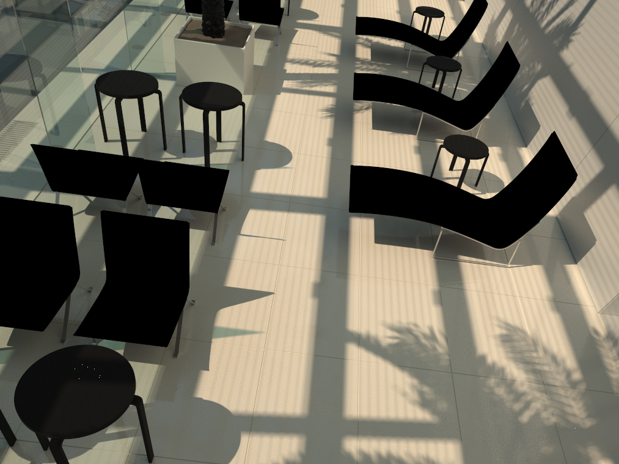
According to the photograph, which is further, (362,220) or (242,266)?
(362,220)

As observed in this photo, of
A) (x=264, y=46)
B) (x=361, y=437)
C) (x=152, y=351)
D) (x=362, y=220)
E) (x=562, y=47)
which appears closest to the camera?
(x=361, y=437)

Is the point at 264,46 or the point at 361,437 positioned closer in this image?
the point at 361,437

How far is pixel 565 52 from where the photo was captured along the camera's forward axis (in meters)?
8.06

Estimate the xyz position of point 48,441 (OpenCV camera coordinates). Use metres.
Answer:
(-1.83, 1.45, 3.54)

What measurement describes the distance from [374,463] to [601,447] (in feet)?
6.23

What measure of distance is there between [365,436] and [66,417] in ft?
6.97

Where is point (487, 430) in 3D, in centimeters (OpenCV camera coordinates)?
(143, 157, 405)

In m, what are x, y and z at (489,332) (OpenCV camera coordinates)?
(1.71, 0.94, 4.95)

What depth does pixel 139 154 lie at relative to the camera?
22.2 feet

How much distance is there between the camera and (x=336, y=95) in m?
8.83

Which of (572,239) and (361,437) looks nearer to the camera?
(361,437)

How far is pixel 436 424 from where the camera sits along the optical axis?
159 inches

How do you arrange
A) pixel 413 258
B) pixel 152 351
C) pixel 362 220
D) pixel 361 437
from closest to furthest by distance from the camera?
pixel 361 437, pixel 152 351, pixel 413 258, pixel 362 220

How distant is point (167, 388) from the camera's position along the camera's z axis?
4050 mm

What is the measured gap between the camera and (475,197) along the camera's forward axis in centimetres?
631

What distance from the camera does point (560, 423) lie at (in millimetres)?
4176

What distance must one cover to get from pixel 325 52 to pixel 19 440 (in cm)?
840

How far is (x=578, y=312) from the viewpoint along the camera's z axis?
5.32 meters

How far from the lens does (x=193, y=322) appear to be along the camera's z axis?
4647mm

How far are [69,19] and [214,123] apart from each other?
98.6 inches

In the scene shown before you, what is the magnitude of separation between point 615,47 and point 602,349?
3889 mm

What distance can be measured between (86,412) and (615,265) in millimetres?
5042
